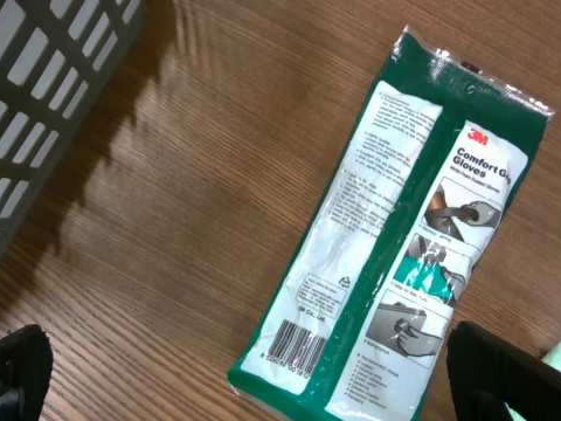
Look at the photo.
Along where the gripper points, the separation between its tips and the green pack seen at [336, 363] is 12.5 cm.
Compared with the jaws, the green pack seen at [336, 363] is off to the right.
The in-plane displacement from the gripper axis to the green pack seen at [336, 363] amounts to 6.2 cm to the right and 14.5 cm down.
